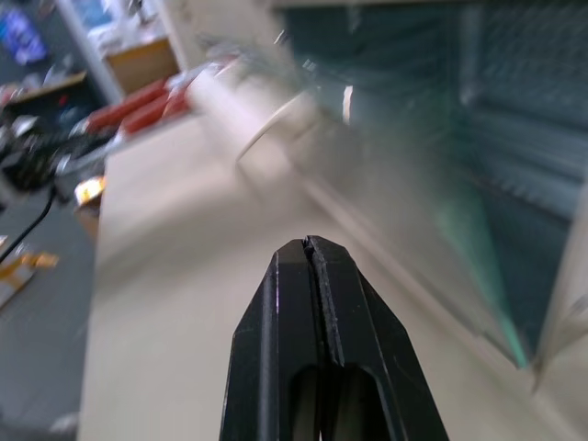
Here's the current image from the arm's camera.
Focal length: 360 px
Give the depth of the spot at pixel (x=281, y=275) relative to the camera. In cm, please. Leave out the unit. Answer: 7.2
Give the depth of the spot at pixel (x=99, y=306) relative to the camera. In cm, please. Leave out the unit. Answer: 29.0
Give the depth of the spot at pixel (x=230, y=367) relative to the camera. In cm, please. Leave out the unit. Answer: 6.0
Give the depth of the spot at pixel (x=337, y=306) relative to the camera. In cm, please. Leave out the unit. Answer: 6.4
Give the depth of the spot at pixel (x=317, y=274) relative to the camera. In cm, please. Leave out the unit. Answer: 7.5
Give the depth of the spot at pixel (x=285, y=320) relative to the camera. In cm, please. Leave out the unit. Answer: 6.2
